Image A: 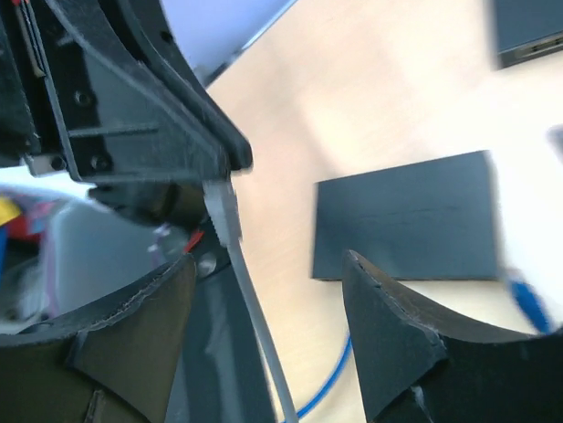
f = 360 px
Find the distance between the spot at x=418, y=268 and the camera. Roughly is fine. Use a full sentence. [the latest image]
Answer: The spot at x=418, y=268 has a depth from the camera of 29 centimetres.
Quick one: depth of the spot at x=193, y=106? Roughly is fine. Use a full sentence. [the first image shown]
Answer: The photo places the spot at x=193, y=106 at a depth of 16 centimetres.
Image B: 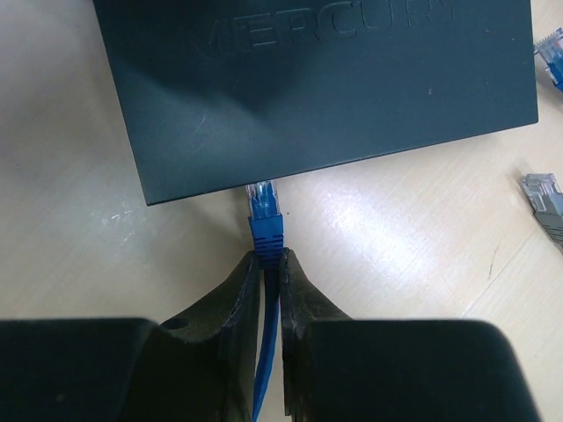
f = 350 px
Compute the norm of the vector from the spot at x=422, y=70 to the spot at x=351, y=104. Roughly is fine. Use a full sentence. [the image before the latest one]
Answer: The distance of the spot at x=422, y=70 from the spot at x=351, y=104 is about 8 centimetres.
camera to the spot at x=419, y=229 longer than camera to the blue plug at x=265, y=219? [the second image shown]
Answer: yep
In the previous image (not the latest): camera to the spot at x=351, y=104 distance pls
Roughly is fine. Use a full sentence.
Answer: The depth of the spot at x=351, y=104 is 41 centimetres.
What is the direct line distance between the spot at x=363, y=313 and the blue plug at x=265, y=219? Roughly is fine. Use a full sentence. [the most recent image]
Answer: The segment joining the spot at x=363, y=313 and the blue plug at x=265, y=219 has a length of 7 centimetres.
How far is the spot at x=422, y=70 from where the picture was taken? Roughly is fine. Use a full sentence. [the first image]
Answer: The scene depth at the spot at x=422, y=70 is 36 centimetres.
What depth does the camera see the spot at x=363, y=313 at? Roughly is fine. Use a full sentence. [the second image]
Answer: From where the picture was taken, the spot at x=363, y=313 is about 17 centimetres away.
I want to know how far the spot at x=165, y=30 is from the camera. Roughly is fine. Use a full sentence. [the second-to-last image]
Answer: The spot at x=165, y=30 sits 18 centimetres from the camera.
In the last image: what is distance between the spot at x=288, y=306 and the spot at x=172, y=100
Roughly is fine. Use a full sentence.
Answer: Measured in 3D, the distance from the spot at x=288, y=306 to the spot at x=172, y=100 is 8 centimetres.
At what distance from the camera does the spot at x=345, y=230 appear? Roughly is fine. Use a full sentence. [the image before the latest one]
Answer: The spot at x=345, y=230 sits 34 centimetres from the camera.
